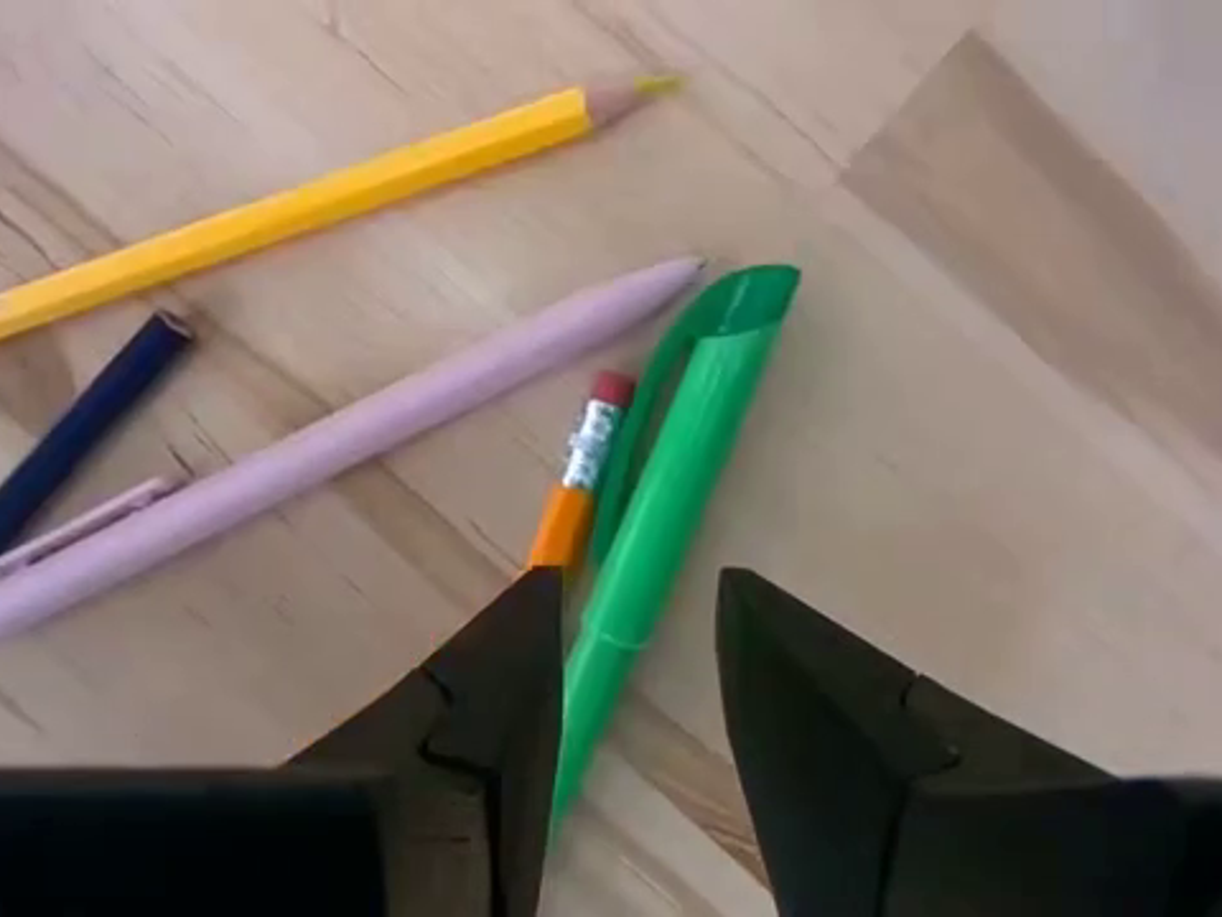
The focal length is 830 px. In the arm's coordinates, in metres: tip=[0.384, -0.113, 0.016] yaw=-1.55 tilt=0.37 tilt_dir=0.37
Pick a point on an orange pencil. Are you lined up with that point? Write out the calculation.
Orange pencil: at (568, 508)
Spot straight below the gripper: (661, 585)
Offset right in the picture ≈ -0.015 m
Offset up in the picture ≈ 0.012 m
Picture right, in the arm's axes = (cos(yaw), sin(yaw)) = (cos(-1.55), sin(-1.55)) = (0.021, -1.000)
Picture up, in the arm's axes = (-sin(yaw), cos(yaw)) = (1.000, 0.021)
Move = offset right × picture right + offset up × picture up = -0.015 × (0.021, -1.000) + 0.012 × (1.000, 0.021) = (0.012, 0.015) m
Target = tip + move = (0.384, -0.113) + (0.012, 0.015) = (0.396, -0.098) m
Distance to move = √(0.012² + 0.015²) = 0.019 m
Lined up (within 0.02 m)? 0.019 < 0.02, so yes
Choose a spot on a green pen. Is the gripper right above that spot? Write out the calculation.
Green pen: at (721, 334)
Spot straight below the gripper: (661, 585)
Offset right in the picture ≈ 0.010 m
Offset up in the picture ≈ 0.040 m
Picture right, in the arm's axes = (cos(yaw), sin(yaw)) = (cos(-1.55), sin(-1.55)) = (0.021, -1.000)
Picture up, in the arm's axes = (-sin(yaw), cos(yaw)) = (1.000, 0.021)
Move = offset right × picture right + offset up × picture up = 0.010 × (0.021, -1.000) + 0.040 × (1.000, 0.021) = (0.040, -0.009) m
Target = tip + move = (0.384, -0.113) + (0.040, -0.009) = (0.424, -0.122) m
Distance to move = √(0.040² + (-0.009)²) = 0.041 m
Lined up (within 0.02 m)? 0.041 ≥ 0.02, so no
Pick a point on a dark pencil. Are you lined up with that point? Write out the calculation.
Dark pencil: at (141, 365)
Spot straight below the gripper: (661, 585)
Offset right in the picture ≈ -0.090 m
Offset up in the picture ≈ 0.038 m
Picture right, in the arm's axes = (cos(yaw), sin(yaw)) = (cos(-1.55), sin(-1.55)) = (0.021, -1.000)
Picture up, in the arm's axes = (-sin(yaw), cos(yaw)) = (1.000, 0.021)
Move = offset right × picture right + offset up × picture up = -0.090 × (0.021, -1.000) + 0.038 × (1.000, 0.021) = (0.036, 0.091) m
Target = tip + move = (0.384, -0.113) + (0.036, 0.091) = (0.420, -0.022) m
Distance to move = √(0.036² + 0.091²) = 0.098 m
Lined up (within 0.02 m)? 0.098 ≥ 0.02, so no
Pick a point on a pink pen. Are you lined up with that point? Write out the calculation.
Pink pen: at (161, 518)
Spot straight below the gripper: (661, 585)
Offset right in the picture ≈ -0.088 m
Offset up in the picture ≈ 0.011 m
Picture right, in the arm's axes = (cos(yaw), sin(yaw)) = (cos(-1.55), sin(-1.55)) = (0.021, -1.000)
Picture up, in the arm's axes = (-sin(yaw), cos(yaw)) = (1.000, 0.021)
Move = offset right × picture right + offset up × picture up = -0.088 × (0.021, -1.000) + 0.011 × (1.000, 0.021) = (0.009, 0.088) m
Target = tip + move = (0.384, -0.113) + (0.009, 0.088) = (0.393, -0.025) m
Distance to move = √(0.009² + 0.088²) = 0.088 m
Lined up (within 0.02 m)? 0.088 ≥ 0.02, so no
